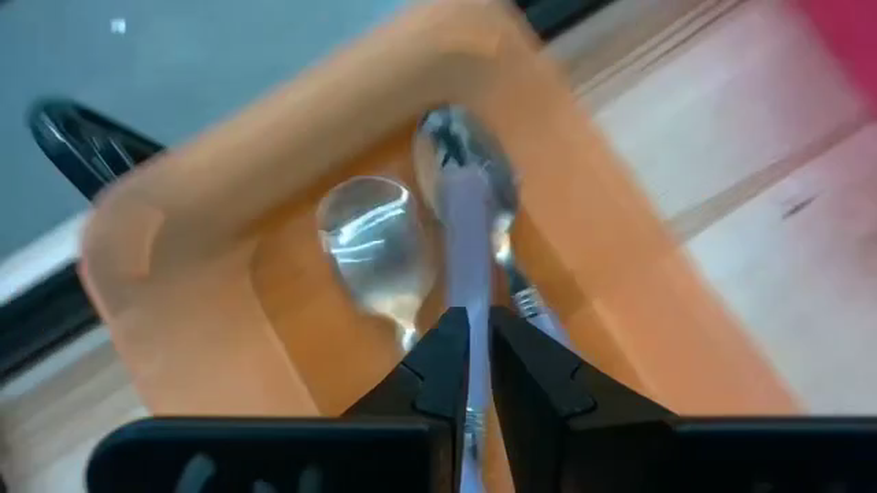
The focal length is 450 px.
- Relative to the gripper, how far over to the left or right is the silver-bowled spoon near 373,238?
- 3.4 cm left
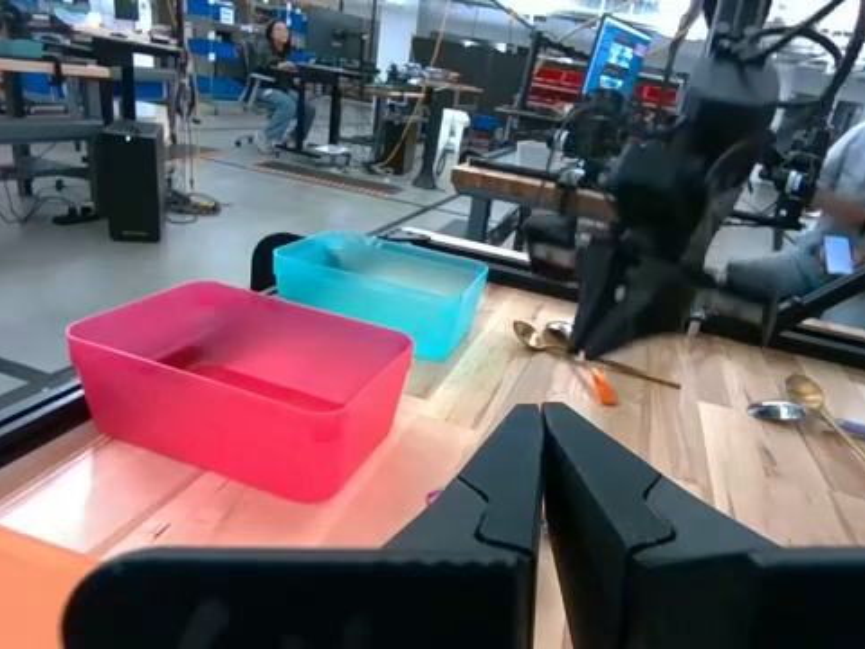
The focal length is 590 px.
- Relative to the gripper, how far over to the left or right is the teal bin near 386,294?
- 10.6 cm left
